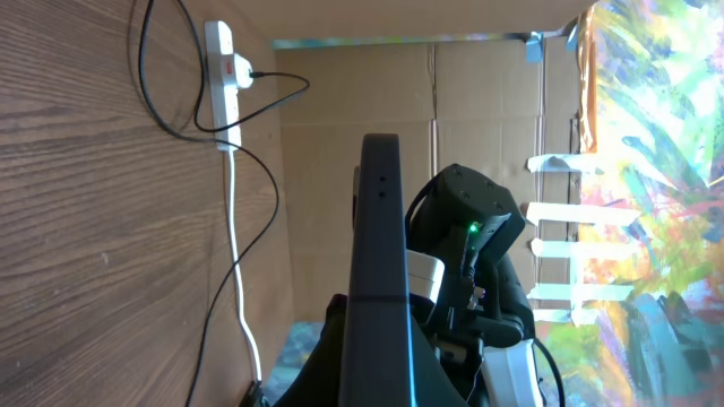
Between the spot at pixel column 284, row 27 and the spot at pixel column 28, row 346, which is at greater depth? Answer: The spot at pixel column 284, row 27, by depth.
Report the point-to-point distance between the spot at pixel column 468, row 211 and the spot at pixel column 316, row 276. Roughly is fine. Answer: Roughly 0.92 meters.
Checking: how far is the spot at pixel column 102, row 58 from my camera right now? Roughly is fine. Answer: I'd estimate 0.35 meters.
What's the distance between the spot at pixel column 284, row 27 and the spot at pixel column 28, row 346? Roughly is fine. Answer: 0.83 meters
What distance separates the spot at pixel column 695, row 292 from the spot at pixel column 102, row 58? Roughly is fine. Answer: 1.55 meters
